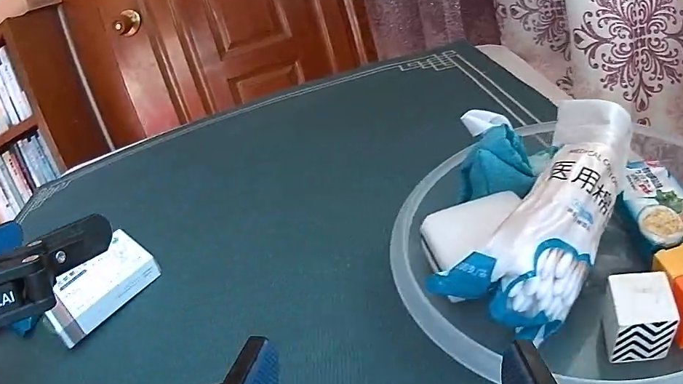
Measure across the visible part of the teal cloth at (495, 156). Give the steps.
Actual span ≈ 3.8 cm
Edges: (493, 127), (498, 192)
Span in pixels = √((498 - 493)² + (192 - 127)²) = 65 px
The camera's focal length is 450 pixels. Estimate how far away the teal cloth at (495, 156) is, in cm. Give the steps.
Distance from the camera = focal length × actual span / span in pixels = 450 × 3.8 / 65 = 26.3 cm
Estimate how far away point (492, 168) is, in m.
0.247
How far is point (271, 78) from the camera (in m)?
1.079
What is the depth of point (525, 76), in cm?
48.5
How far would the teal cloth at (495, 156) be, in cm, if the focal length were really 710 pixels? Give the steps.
Distance from the camera = focal length × actual span / span in pixels = 710 × 3.8 / 65 = 41.5 cm
